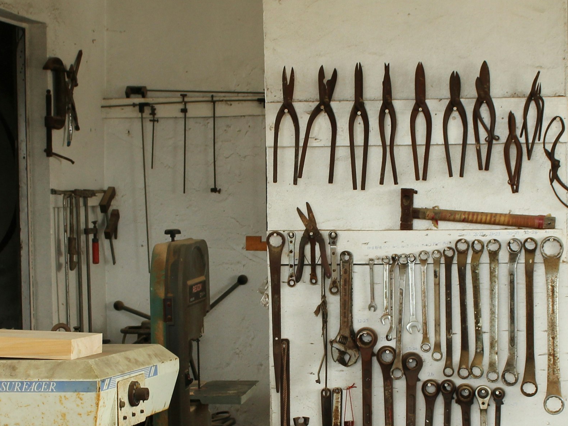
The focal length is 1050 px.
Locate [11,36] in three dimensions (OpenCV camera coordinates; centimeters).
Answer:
(-127, -82, 495)

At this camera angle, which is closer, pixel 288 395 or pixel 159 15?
pixel 288 395

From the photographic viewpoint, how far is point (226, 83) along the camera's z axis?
5483 millimetres

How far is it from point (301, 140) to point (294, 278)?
407 millimetres

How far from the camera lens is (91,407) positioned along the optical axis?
7.08 feet

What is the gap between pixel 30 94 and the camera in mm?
4916

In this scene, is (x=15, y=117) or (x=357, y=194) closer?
(x=357, y=194)

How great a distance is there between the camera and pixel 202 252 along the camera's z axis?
13.0 feet

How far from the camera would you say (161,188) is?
551cm

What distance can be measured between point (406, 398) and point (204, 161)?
270cm

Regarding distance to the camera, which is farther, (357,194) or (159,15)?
(159,15)

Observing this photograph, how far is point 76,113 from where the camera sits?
5.18 metres

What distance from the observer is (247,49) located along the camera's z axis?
5454 millimetres

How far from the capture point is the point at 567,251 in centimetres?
302

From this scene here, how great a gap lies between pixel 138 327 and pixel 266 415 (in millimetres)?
796

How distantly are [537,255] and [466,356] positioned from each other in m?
0.36

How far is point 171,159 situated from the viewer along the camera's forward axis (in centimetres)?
550

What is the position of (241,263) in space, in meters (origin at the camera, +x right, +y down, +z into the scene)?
(-0.22, 0.27, 5.45)

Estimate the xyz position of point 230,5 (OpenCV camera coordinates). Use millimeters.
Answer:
(-272, -1061, 5465)

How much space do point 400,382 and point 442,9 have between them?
109 cm

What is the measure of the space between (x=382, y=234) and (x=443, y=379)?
0.46 metres
